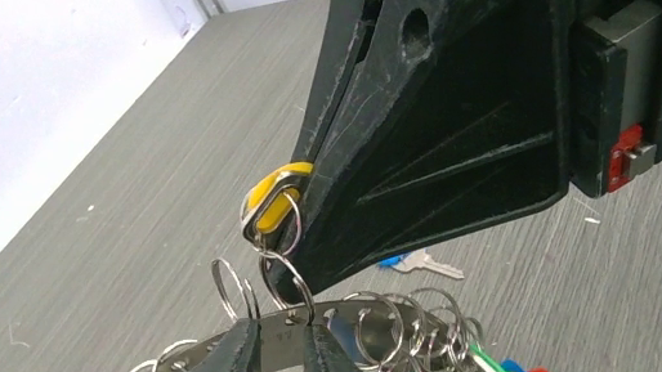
sideways move to the yellow tag located at (299, 169) = 5 mm right
end effector approach offset of the yellow tag located at (299, 169) = 23 mm
